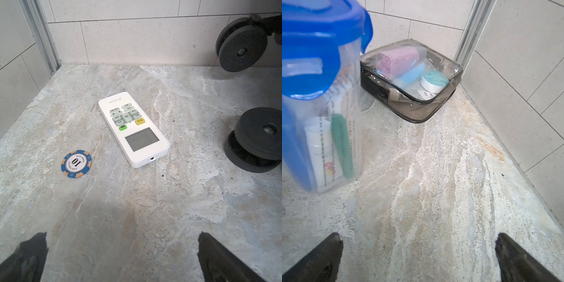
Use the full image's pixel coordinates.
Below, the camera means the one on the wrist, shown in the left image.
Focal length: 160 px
Tell me the distance from the camera to the white remote at 133,129. Answer: About 0.218 meters
Tell me the distance from the camera to the blue poker chip at 76,163. Answer: About 0.213 meters
Relative to the gripper's current aim, how far over and up or down is the white remote at 133,129? Answer: Right: 0.018 meters and up: 0.012 meters
